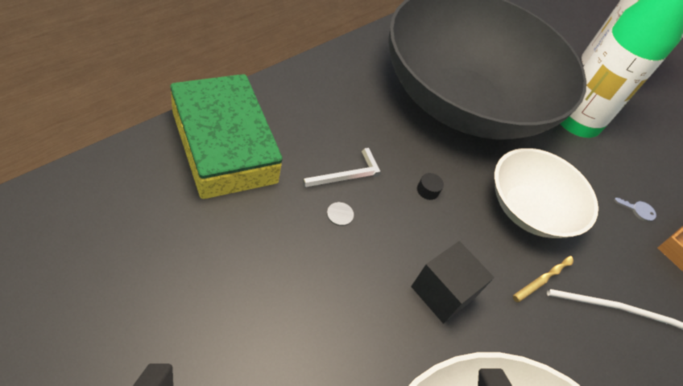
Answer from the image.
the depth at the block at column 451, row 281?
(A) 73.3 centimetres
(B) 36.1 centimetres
(B) 36.1 centimetres

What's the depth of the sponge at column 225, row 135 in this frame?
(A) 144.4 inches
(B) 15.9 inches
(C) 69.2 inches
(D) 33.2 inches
(B) 15.9 inches

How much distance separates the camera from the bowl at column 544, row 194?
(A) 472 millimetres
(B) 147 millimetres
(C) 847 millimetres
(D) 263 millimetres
(A) 472 millimetres

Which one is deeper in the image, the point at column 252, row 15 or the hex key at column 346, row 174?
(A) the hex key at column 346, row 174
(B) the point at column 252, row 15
(B) the point at column 252, row 15

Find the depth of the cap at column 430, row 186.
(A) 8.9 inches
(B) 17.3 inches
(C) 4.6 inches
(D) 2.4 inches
(B) 17.3 inches

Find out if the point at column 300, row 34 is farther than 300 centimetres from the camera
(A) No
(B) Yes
(A) No

